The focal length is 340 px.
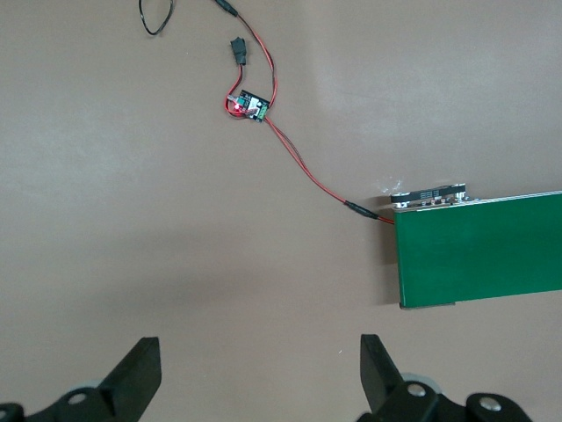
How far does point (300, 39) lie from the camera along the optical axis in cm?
52.8

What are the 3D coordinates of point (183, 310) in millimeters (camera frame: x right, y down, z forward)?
(-177, 169, 598)

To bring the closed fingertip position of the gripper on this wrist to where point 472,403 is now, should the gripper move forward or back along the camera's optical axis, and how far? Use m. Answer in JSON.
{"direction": "back", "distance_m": 0.067}

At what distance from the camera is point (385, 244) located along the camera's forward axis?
22.64 inches

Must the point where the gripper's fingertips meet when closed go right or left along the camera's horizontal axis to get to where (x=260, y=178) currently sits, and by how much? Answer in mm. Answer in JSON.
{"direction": "left", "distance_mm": 28}

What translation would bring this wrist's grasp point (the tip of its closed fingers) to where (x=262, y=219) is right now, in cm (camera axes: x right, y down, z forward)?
(-2.5, -5.5, 40.7)

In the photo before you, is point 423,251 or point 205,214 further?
point 205,214

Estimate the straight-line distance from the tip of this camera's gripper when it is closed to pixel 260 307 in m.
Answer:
0.443

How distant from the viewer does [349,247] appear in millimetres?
576

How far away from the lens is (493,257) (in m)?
0.500

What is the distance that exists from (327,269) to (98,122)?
1.476 feet

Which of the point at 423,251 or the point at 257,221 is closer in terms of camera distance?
the point at 423,251

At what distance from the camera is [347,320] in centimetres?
59.6

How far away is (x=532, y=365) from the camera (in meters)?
0.604

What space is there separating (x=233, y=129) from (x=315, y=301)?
12.71 inches

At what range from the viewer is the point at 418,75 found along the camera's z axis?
1.748 feet

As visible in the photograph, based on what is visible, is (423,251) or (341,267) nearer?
(423,251)

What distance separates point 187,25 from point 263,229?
1.124ft

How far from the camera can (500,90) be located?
0.534 m

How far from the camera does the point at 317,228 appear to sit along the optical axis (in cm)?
57.3

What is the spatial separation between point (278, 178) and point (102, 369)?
1.563 feet

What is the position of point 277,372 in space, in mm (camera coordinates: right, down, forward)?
(-11, 285, 613)

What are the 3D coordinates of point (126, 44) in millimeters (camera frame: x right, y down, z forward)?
(-249, -269, 533)

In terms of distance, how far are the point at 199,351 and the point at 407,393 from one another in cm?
57.2

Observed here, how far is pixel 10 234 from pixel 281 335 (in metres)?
0.500
